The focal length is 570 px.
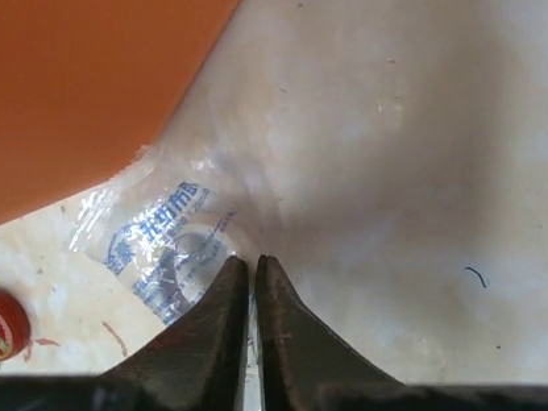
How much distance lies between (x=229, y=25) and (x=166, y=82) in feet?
0.07

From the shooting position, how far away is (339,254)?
0.15 m

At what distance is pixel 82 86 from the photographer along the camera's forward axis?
0.11m

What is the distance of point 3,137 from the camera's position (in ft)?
0.33

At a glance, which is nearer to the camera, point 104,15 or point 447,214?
point 104,15

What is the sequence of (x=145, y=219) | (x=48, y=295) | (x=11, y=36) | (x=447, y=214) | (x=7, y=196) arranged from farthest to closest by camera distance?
1. (x=48, y=295)
2. (x=145, y=219)
3. (x=447, y=214)
4. (x=7, y=196)
5. (x=11, y=36)

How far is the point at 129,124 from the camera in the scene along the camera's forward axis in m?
0.14

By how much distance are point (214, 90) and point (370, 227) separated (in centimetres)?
5.5

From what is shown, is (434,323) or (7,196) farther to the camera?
(434,323)

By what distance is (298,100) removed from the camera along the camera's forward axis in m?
0.14

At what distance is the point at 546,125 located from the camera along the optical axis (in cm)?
12.3

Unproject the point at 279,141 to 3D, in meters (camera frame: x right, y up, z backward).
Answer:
(0.002, 0.017, -0.150)

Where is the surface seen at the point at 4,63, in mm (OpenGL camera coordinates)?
(-42, 22, -86)

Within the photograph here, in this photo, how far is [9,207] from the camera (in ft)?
0.40

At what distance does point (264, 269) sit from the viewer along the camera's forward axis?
13.1cm

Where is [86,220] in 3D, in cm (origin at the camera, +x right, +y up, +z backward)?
(-6.1, -0.5, -18.5)

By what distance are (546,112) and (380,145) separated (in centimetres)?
3.7

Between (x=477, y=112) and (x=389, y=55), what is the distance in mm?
24

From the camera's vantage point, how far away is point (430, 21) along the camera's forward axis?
0.13 meters

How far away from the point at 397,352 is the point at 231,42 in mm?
93

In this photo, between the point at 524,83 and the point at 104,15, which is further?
the point at 524,83

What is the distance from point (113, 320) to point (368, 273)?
92mm

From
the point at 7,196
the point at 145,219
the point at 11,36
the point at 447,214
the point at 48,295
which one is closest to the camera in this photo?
the point at 11,36
